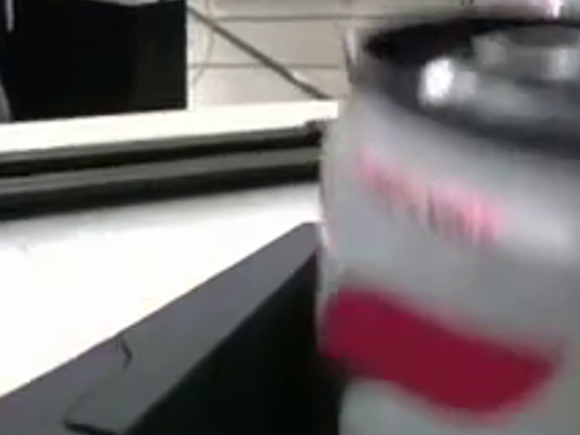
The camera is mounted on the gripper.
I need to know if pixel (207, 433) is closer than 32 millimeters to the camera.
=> No.
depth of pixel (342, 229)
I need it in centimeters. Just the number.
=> 7.9
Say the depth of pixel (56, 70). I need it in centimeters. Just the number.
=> 260.3
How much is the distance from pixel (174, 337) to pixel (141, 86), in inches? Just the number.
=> 100.0
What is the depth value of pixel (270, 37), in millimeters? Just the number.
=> 4096
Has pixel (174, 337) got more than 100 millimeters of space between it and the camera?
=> No.
